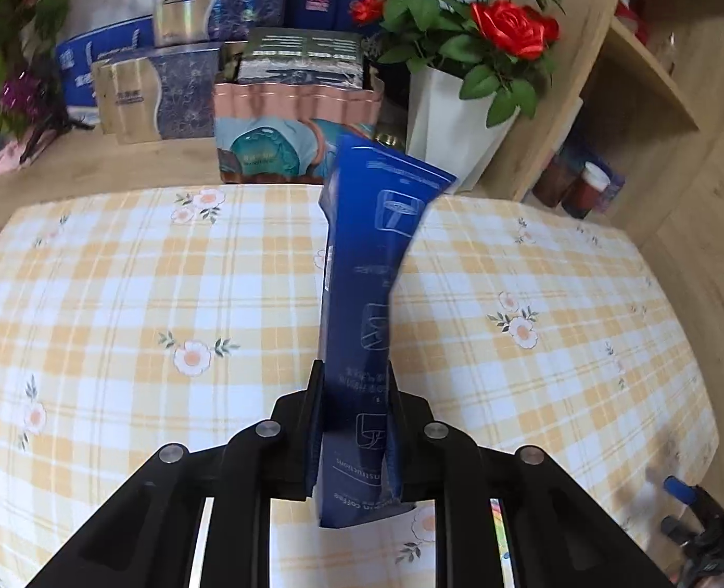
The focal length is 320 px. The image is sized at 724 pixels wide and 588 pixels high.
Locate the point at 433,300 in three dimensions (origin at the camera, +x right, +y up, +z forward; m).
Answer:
(0.069, -0.006, 0.301)

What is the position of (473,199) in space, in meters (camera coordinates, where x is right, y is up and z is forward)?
(0.163, 0.136, 0.431)

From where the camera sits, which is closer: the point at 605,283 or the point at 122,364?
the point at 122,364

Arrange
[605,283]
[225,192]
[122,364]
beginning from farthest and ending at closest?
[605,283], [225,192], [122,364]

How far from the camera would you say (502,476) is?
67mm

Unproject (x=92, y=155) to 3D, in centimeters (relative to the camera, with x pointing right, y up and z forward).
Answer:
(-47.9, 24.6, 37.9)

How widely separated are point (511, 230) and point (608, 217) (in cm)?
47.1

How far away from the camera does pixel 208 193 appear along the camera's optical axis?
1.071 ft

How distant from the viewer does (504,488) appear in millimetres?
64

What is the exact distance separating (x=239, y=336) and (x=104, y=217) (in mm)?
237

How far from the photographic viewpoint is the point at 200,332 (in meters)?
0.231

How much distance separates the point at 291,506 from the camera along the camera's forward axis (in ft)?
0.569

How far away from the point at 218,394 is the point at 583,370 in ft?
1.190

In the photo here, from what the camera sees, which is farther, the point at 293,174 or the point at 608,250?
the point at 608,250

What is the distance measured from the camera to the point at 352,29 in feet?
1.306

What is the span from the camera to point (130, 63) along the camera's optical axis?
29.7 cm

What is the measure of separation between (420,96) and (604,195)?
54.7cm

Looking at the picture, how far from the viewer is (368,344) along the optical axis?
0.107 m

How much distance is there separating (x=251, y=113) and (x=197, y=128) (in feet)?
0.686

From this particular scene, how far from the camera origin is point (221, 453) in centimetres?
7.2

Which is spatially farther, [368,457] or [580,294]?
[580,294]

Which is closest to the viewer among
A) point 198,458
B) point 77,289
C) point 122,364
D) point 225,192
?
point 198,458

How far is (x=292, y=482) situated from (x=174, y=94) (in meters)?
0.542
